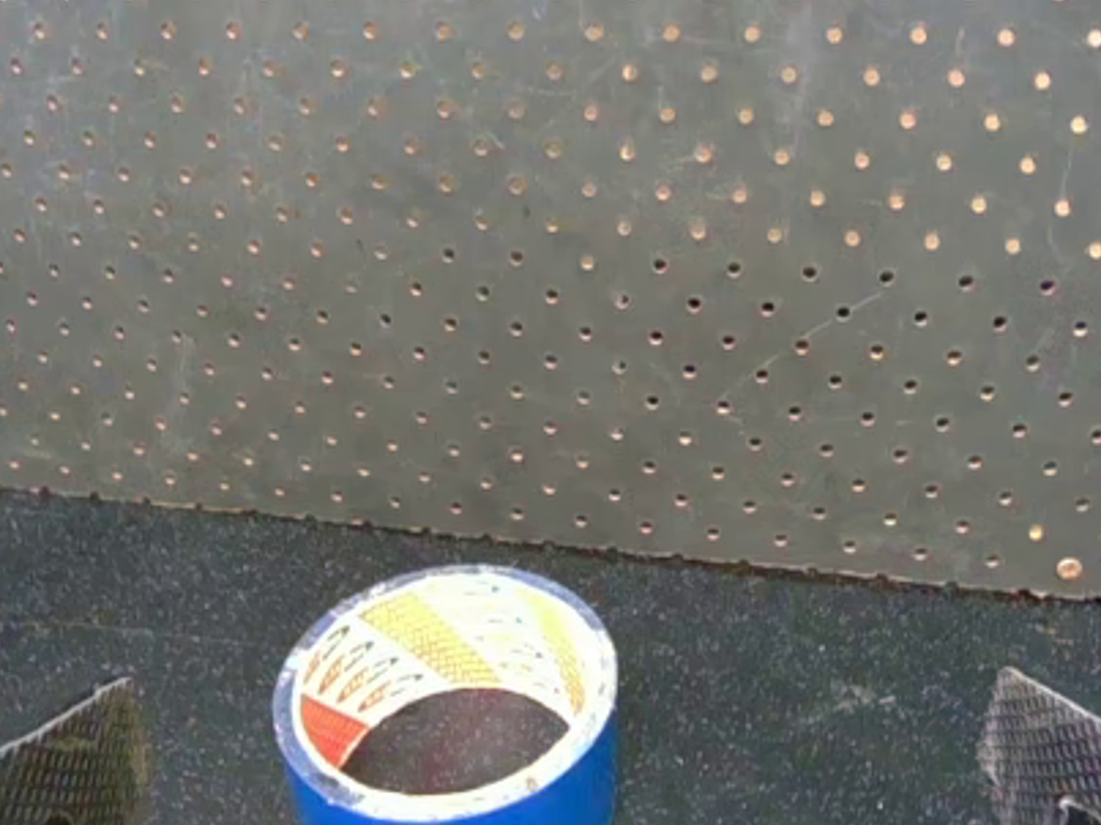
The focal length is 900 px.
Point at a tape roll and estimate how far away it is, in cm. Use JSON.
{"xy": [465, 626], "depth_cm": 28.2}
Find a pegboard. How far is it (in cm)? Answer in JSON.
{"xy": [864, 249], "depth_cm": 29.6}
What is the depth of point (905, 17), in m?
0.268
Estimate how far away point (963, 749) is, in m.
0.274
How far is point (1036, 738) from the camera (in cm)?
8.8
